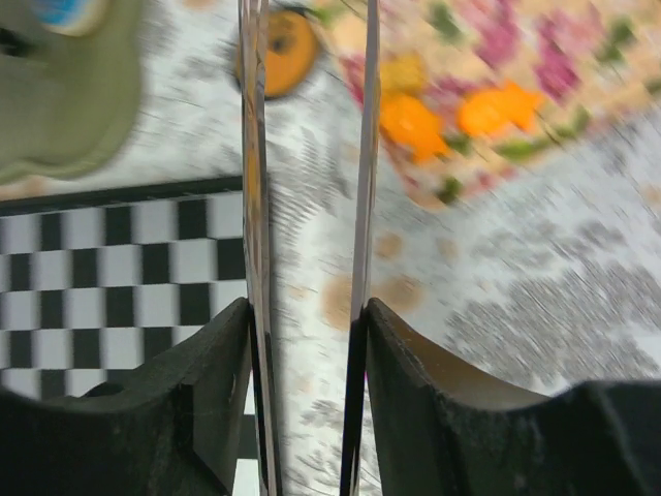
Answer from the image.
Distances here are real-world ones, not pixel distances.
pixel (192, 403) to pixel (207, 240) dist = 30.4 cm.
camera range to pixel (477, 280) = 34.3 cm.
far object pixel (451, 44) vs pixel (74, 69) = Pixel (74, 69).
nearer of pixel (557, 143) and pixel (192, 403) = Pixel (192, 403).
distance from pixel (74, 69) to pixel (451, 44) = 34.6 cm.
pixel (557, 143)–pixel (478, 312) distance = 13.7 cm.
